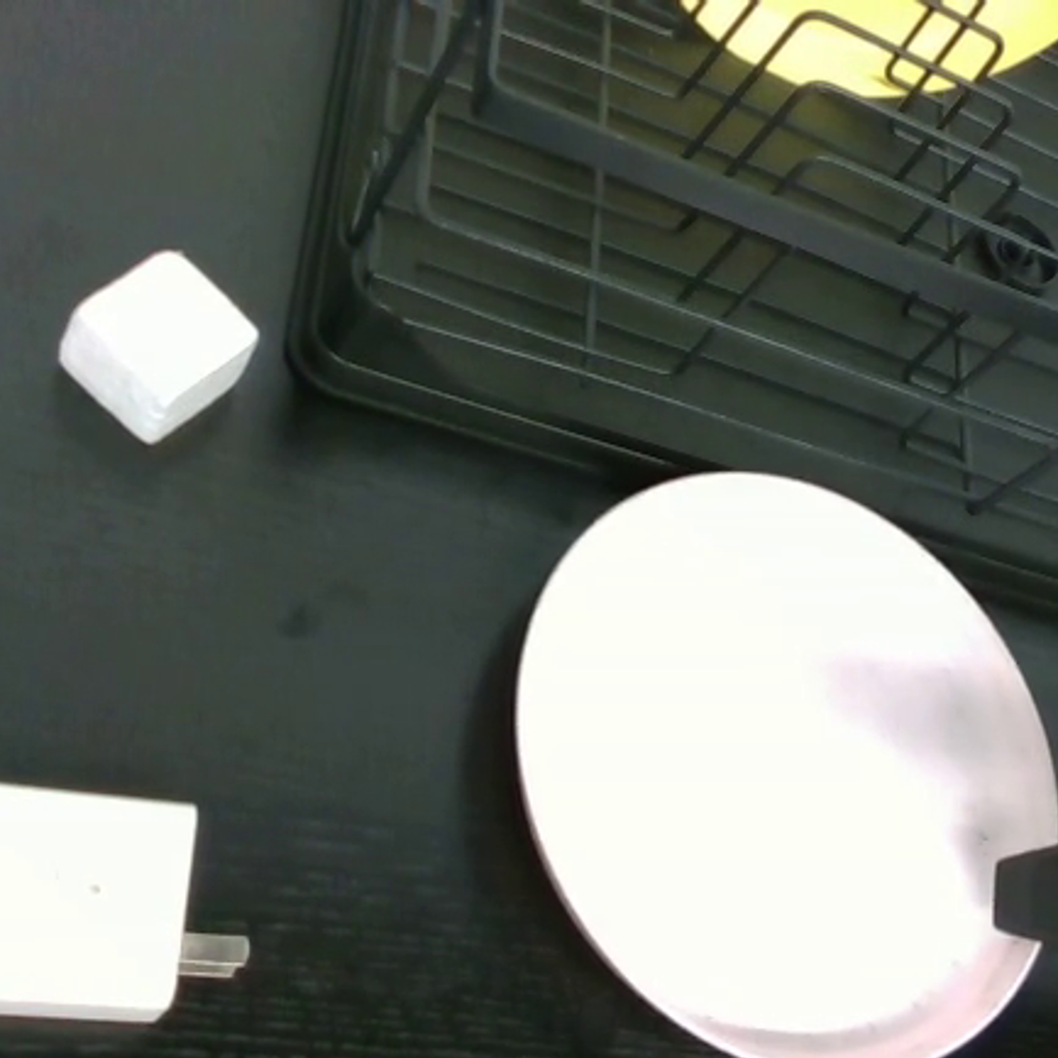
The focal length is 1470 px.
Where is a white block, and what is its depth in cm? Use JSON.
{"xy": [72, 902], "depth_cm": 33.6}
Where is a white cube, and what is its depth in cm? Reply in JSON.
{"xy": [157, 345], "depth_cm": 40.8}
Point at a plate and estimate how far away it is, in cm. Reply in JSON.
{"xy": [780, 770], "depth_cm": 47.4}
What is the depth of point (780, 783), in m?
0.472
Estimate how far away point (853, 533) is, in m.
0.518
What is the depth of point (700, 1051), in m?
0.422
